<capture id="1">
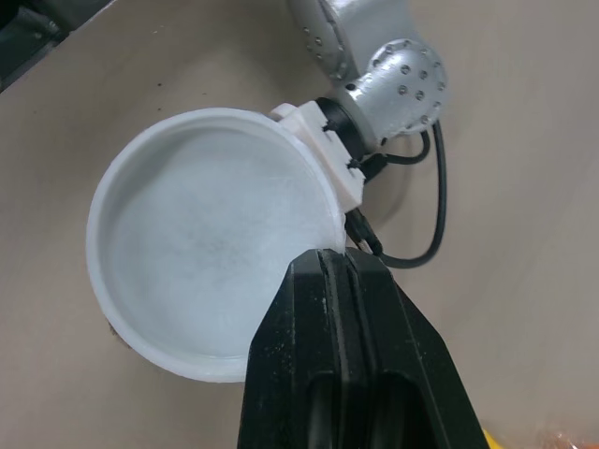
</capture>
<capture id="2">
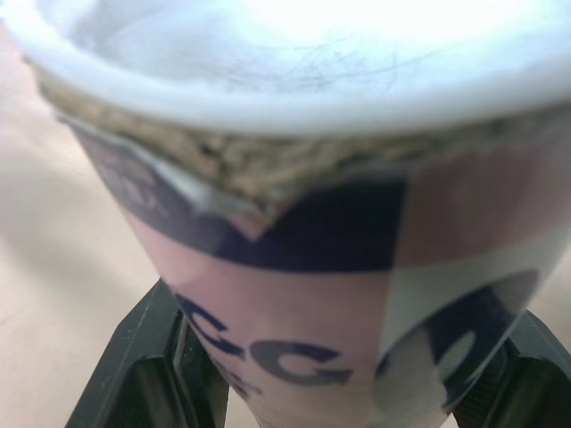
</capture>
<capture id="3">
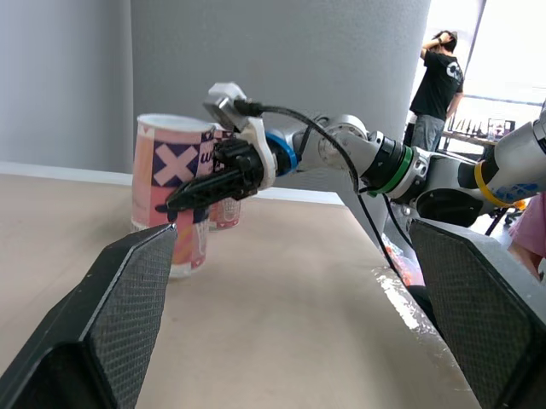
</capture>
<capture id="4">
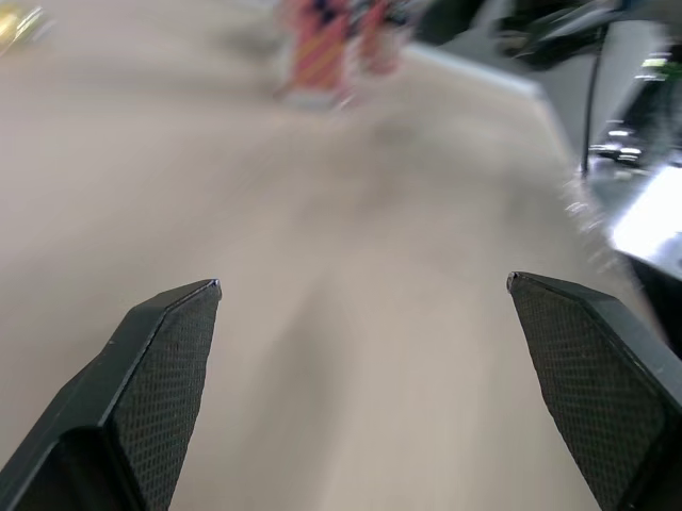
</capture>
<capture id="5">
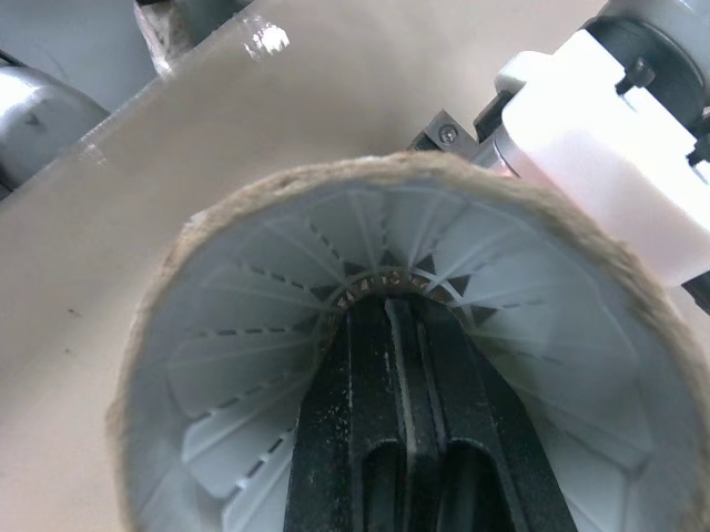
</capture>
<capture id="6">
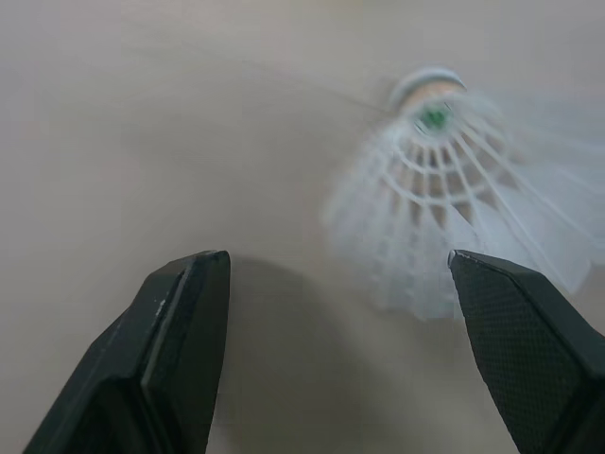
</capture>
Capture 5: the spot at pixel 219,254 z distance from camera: 6.0 centimeters
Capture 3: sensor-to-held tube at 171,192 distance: 32.5 centimeters
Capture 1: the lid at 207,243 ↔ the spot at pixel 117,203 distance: 2.7 centimeters
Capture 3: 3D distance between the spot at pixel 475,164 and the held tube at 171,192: 32.9 centimeters
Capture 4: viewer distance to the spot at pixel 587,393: 7.2 centimeters
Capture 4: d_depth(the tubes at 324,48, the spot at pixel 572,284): 25.7 centimeters
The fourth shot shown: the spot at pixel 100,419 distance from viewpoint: 5.5 centimeters
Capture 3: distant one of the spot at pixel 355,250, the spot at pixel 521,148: the spot at pixel 355,250
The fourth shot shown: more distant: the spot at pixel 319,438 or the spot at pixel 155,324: the spot at pixel 319,438
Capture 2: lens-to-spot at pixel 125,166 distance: 6.8 centimeters
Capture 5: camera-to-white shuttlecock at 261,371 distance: 8.2 centimeters
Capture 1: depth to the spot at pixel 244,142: 10.3 centimeters
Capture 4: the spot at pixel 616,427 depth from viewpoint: 6.4 centimeters
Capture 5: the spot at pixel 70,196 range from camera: 18.0 centimeters
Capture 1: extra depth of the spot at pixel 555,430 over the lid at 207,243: 26.0 centimeters
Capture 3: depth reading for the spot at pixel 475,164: 37.1 centimeters
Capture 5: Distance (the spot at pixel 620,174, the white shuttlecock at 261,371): 7.5 centimeters
